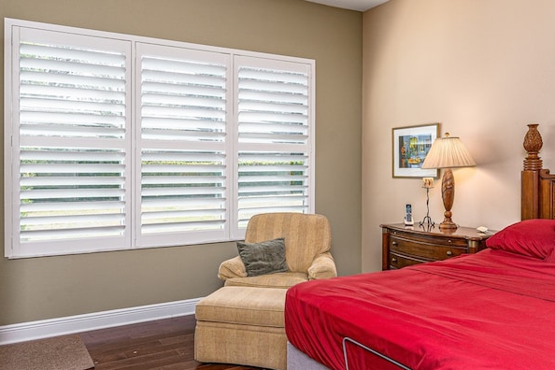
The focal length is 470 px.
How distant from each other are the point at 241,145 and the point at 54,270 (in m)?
1.94

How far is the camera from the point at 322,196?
497 cm

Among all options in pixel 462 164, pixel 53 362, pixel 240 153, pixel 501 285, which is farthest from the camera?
pixel 240 153

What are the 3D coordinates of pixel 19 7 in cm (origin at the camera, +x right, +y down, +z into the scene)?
(-197, -135, 355)

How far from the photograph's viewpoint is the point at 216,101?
14.1 ft

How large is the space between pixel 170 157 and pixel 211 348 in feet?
5.78

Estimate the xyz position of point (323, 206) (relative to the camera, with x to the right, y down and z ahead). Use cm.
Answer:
(49, 23, 498)

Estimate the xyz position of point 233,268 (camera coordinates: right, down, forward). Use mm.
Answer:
(-344, 647, 3606)

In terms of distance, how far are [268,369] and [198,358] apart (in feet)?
1.58

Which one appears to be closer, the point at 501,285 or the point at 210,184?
the point at 501,285

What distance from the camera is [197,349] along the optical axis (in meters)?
3.13

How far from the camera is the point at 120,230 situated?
3.94m

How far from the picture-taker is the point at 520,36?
11.8ft

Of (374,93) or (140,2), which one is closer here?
(140,2)

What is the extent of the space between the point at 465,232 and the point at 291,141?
189 cm

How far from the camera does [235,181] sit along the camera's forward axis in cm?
443

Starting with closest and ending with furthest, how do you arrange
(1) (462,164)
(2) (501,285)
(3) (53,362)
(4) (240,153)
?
1. (2) (501,285)
2. (3) (53,362)
3. (1) (462,164)
4. (4) (240,153)

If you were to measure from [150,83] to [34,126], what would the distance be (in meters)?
0.99

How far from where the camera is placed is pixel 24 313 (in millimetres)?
3610

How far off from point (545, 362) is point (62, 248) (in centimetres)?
342

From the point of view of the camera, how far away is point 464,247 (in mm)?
3527

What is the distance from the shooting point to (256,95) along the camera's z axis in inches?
178

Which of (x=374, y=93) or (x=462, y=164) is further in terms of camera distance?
(x=374, y=93)
